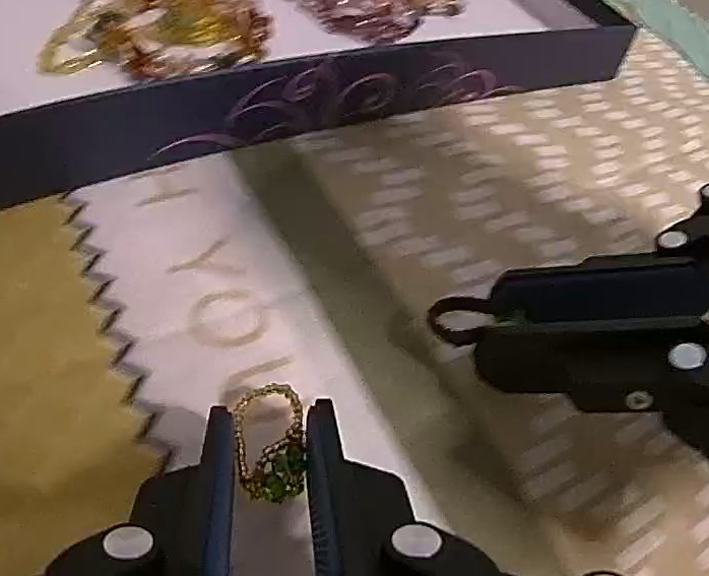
Which object lies further away from the lens, the dark blue tray seen at (263, 122) or the white lettered cloth seen at (221, 301)?
a) the dark blue tray b) the white lettered cloth
a

Determine whether the point at (156, 211) is located at a distance greater than 26 centimetres from the camera.
a) Yes b) No
b

i need the depth for the point at (529, 539)
a) 24 centimetres b) 13 centimetres
b

